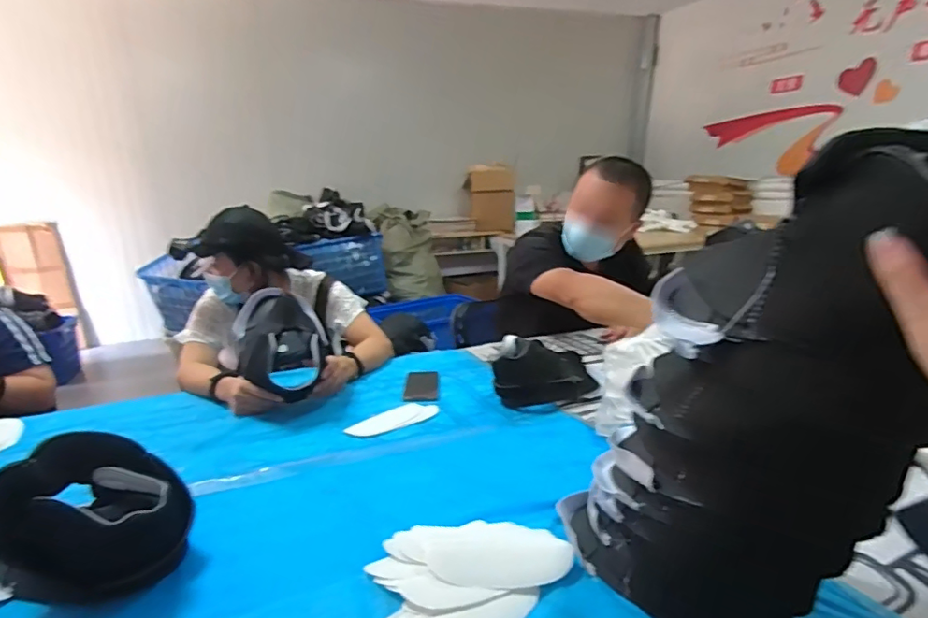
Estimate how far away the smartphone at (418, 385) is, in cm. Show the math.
Edges: (403, 386), (439, 386)
Physical size across the line of sight ~ 8.0 cm
Size in pixels = 439 - 403 = 36 px
Focal length ~ 530 px
Distance = focal length * physical size / size in pixels = 530 * 8.0 / 36 = 117.8 cm
